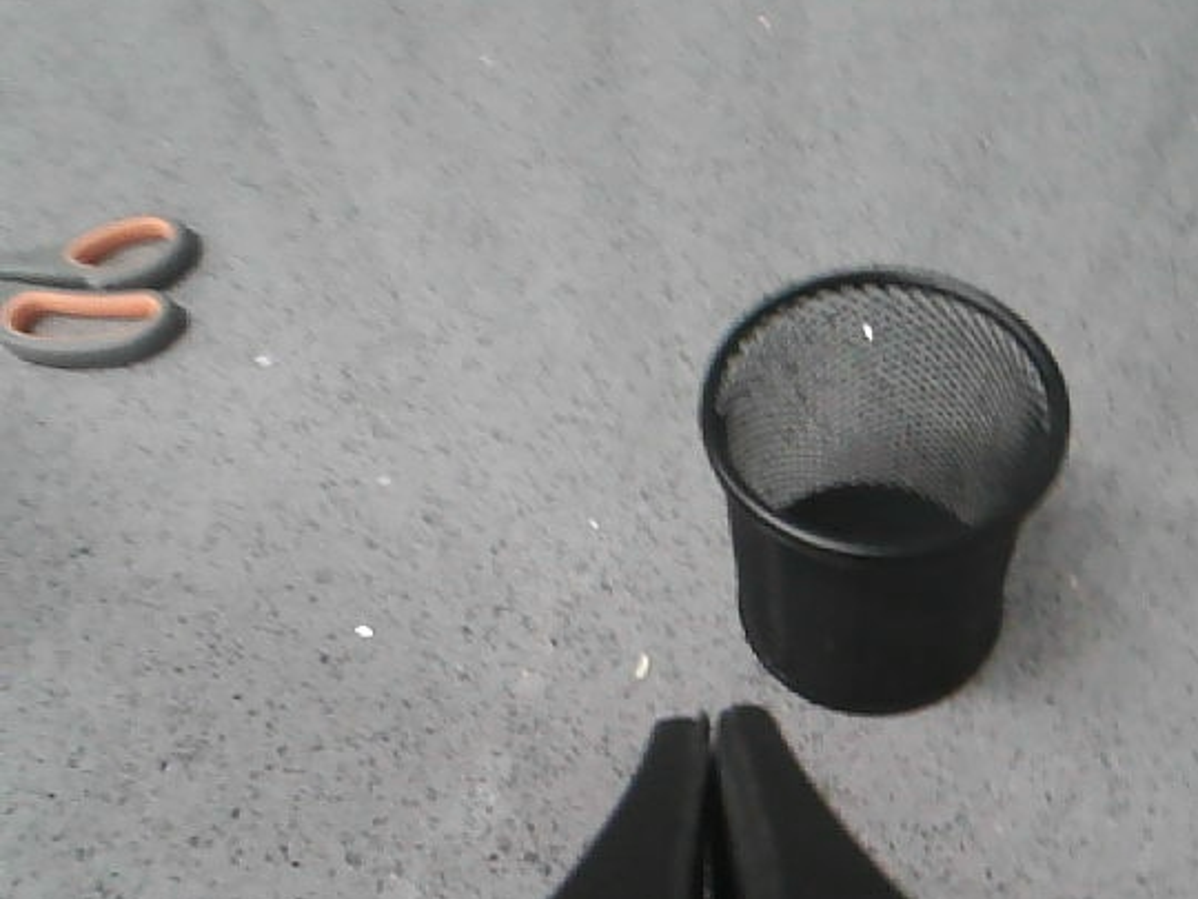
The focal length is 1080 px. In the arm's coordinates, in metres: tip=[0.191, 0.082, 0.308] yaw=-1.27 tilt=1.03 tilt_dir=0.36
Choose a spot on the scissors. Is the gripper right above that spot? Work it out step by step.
Scissors: pixel (100, 278)
Going straight down, the gripper lands: below the image
Gap right in the image ≈ -0.264 m
Gap up in the image ≈ 0.305 m
Image right, in the arm's axes = (cos(yaw), sin(yaw)) = (cos(-1.27), sin(-1.27)) = (0.296, -0.955)
Image up, in the arm's axes = (-sin(yaw), cos(yaw)) = (0.955, 0.296)
Move = gap right × image right + gap up × image up = -0.264 × (0.296, -0.955) + 0.305 × (0.955, 0.296) = (0.213, 0.342) m
New position = tip + move = (0.191, 0.082) + (0.213, 0.342) = (0.404, 0.424) m
Length of the move = √(0.213² + 0.342²) = 0.403 m
Lined up (within 0.02 m)? 0.403 ≥ 0.02, so no
